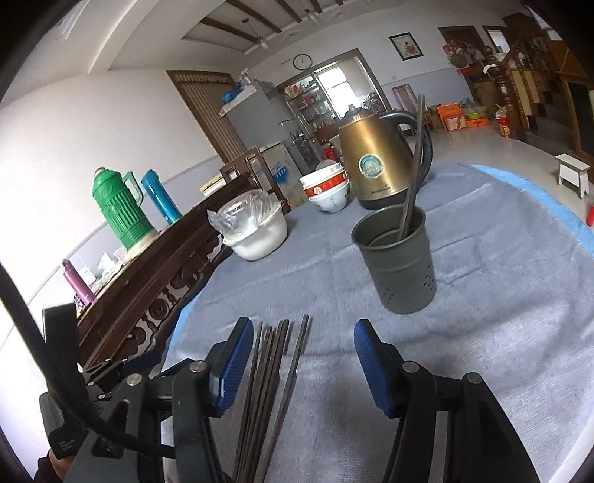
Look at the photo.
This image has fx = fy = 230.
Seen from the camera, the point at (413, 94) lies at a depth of 2.94m.
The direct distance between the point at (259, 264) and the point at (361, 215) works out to 0.27m.
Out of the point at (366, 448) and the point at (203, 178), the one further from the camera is the point at (203, 178).
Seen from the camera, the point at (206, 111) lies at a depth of 2.27m.
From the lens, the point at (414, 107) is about 3.07m away.
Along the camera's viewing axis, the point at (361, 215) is 0.49m out.
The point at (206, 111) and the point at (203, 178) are 1.12m apart.
